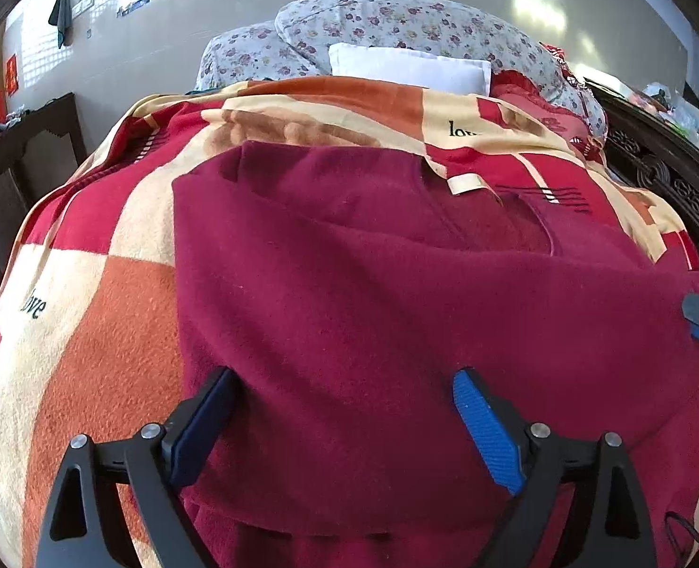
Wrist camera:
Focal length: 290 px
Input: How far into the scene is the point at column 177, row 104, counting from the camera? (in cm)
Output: Somewhere near 27.9 centimeters.
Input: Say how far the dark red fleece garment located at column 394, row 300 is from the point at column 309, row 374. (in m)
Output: It comes to 0.044 meters.
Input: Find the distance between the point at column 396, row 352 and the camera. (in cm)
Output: Roughly 10.5 centimeters from the viewpoint.
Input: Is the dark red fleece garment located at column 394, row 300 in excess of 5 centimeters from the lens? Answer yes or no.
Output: yes
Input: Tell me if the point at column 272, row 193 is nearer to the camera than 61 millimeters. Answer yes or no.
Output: no
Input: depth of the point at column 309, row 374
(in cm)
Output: Depth: 10.0 centimeters.
